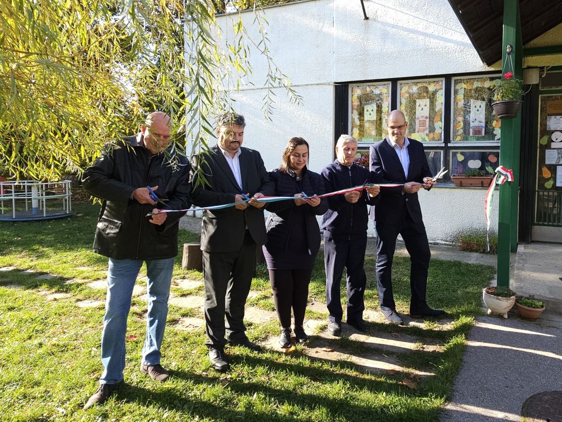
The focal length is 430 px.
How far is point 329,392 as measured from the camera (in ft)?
10.7

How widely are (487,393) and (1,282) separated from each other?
6504 millimetres

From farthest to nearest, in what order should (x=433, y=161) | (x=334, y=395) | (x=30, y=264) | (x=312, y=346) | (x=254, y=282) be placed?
(x=433, y=161), (x=30, y=264), (x=254, y=282), (x=312, y=346), (x=334, y=395)

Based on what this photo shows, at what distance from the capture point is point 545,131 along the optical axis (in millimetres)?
7746

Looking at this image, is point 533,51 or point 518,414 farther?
point 533,51

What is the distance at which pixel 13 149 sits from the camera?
8.95ft

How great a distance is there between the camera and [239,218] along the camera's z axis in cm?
382

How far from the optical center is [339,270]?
14.5 ft

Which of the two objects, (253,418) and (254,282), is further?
(254,282)

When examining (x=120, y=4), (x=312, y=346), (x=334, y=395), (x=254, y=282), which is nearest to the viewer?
(x=120, y=4)

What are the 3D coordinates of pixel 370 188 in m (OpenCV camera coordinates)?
(0.90, -0.23, 4.28)

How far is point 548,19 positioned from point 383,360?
6271 mm

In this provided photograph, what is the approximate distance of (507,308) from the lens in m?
4.52

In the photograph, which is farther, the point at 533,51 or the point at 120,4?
the point at 533,51

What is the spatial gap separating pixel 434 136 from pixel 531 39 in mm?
2289

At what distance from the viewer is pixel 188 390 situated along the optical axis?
11.0 ft

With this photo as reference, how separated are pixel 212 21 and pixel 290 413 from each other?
8.52 feet

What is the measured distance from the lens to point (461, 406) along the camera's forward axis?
3.02m

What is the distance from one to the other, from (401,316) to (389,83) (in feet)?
18.7

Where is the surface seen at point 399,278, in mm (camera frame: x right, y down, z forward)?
(1765, 1010, 6391)

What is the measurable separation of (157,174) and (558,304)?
440 cm

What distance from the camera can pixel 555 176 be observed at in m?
7.74

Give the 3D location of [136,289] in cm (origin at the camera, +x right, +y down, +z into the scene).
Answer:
(-202, 110, 599)
